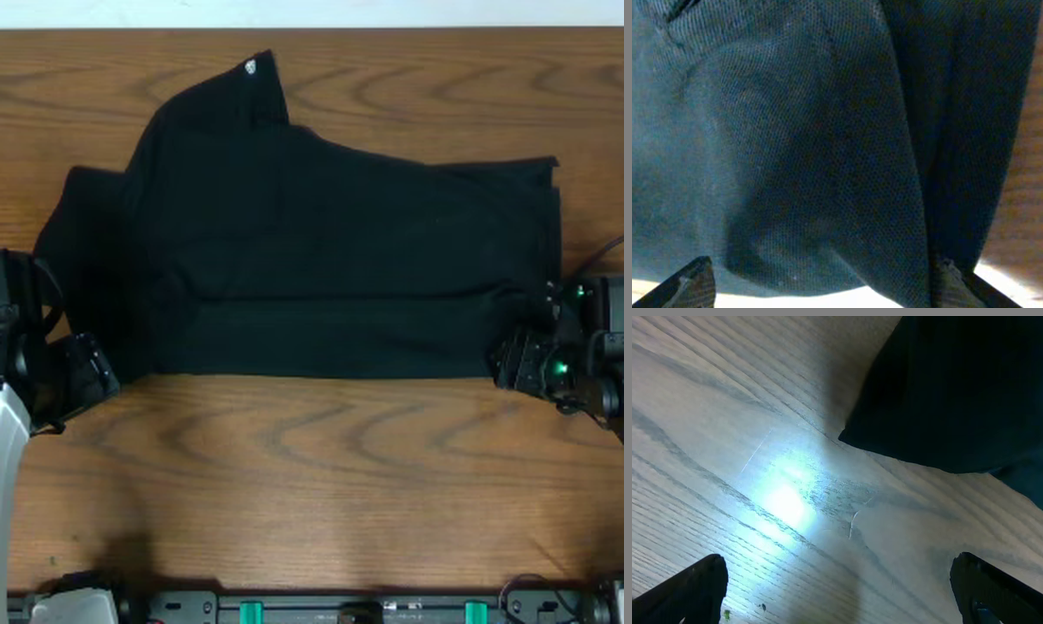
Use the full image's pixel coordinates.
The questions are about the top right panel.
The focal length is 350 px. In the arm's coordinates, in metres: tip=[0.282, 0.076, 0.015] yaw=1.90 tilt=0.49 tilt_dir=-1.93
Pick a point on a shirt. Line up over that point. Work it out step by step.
Shirt: pixel (748, 127)
Where the gripper would land: (838, 260)
Offset right in the image ≈ -0.030 m
Offset up in the image ≈ 0.042 m
Image right, in the arm's axes = (cos(yaw), sin(yaw)) = (cos(1.90), sin(1.90)) = (-0.323, 0.946)
Image up, in the arm's axes = (-sin(yaw), cos(yaw)) = (-0.946, -0.323)
Move = offset right × image right + offset up × image up = -0.030 × (-0.323, 0.946) + 0.042 × (-0.946, -0.323) = (-0.030, -0.042) m
New position = tip + move = (0.282, 0.076) + (-0.030, -0.042) = (0.252, 0.034) m
Distance to move = √((-0.030)² + (-0.042)²) = 0.052 m
Lined up before moving (within 0.02 m)? 0.052 ≥ 0.02, so no
